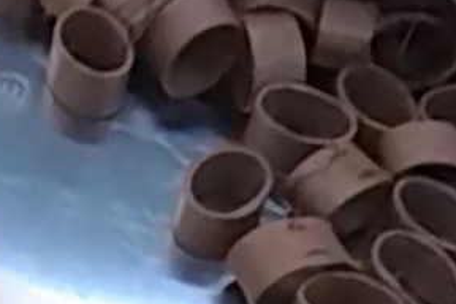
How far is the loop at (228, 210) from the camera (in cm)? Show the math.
Edge pixels: (243, 146), (196, 260)
True size: about 3.6 cm
Apparent size = sqrt((243 - 196)^2 + (260 - 146)^2) = 123 px
Focal length: about 1220 px
Depth = focal length * true size / apparent size = 1220 * 3.6 / 123 = 35.7 cm
